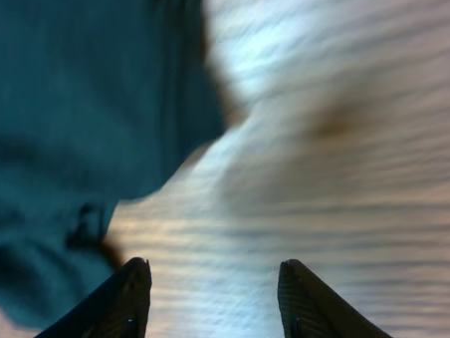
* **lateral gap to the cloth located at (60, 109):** 8 centimeters to the left
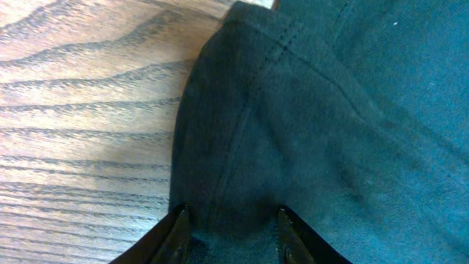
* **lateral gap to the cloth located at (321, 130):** 3 centimeters to the right
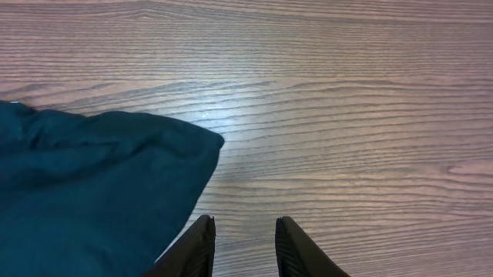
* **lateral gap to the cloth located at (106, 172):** 16 centimeters to the left
